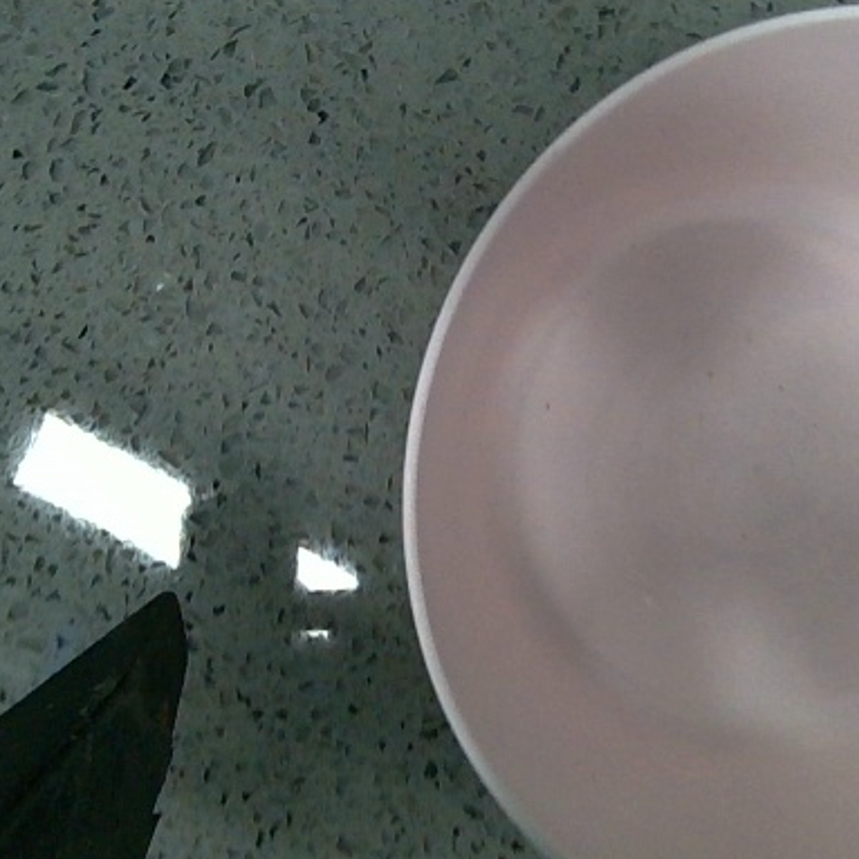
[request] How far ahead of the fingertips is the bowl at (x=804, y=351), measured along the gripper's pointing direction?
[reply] It's 61 mm.
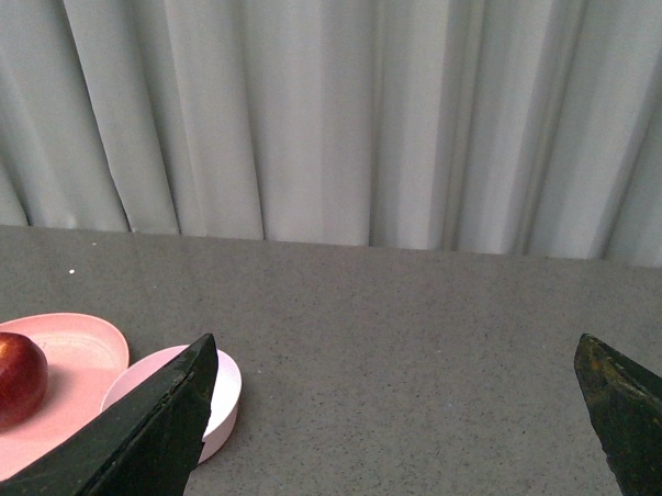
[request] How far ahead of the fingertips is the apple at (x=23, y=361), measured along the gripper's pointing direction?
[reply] It's 221 mm.
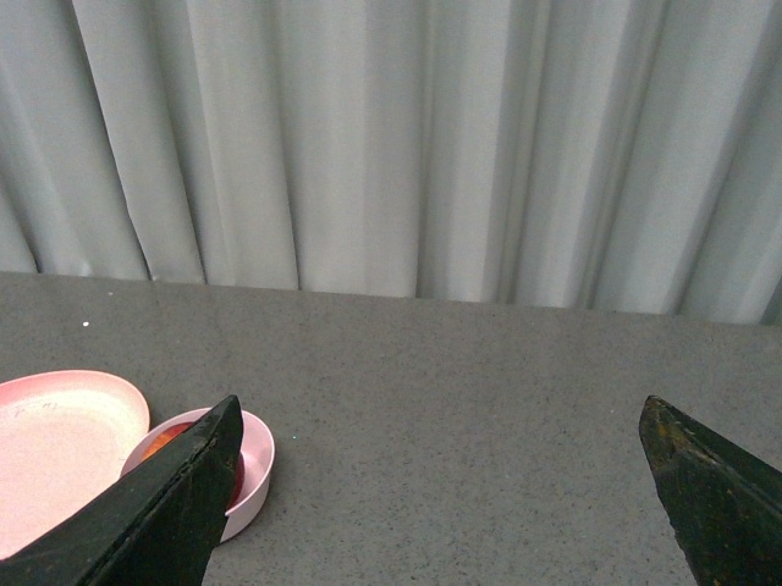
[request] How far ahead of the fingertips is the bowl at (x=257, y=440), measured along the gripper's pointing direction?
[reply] It's 236 mm.
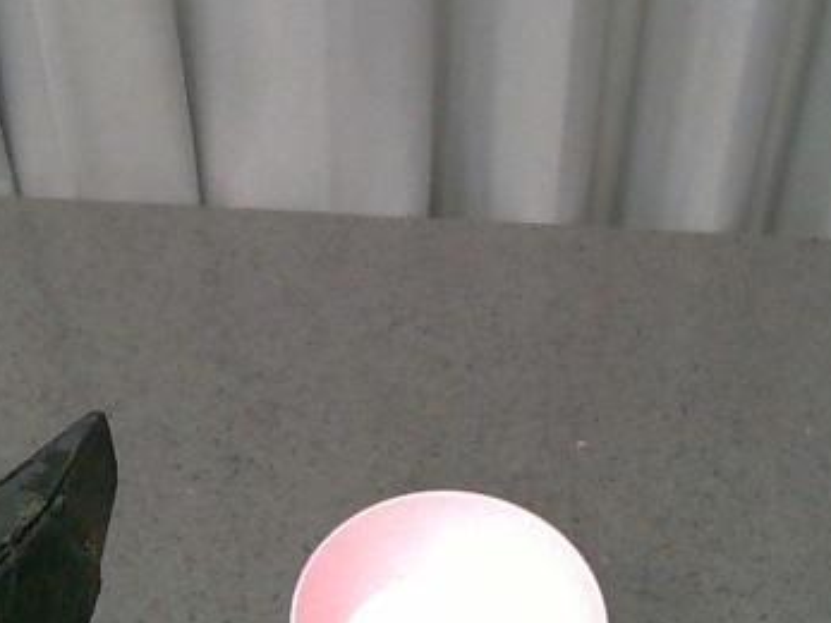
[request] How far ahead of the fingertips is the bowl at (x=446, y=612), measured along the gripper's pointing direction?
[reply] It's 202 mm.
